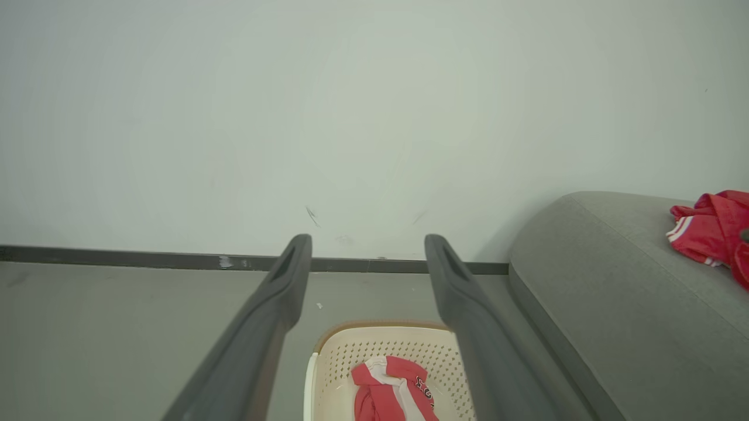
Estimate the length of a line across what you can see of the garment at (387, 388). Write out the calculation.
Real size ≈ 12.1 cm
Endpoints: (359, 388), (428, 388)
Size in pixels = 428 - 359 = 69 px
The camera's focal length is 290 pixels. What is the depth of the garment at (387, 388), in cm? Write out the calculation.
Distance from the camera = focal length × real size / size in pixels = 290 × 12.1 / 69 = 50.9 cm
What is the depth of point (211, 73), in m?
0.473
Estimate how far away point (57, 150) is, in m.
0.501
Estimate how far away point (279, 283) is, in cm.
7.9
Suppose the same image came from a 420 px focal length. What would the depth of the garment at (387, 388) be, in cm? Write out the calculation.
Distance from the camera = focal length × real size / size in pixels = 420 × 12.1 / 69 = 73.7 cm
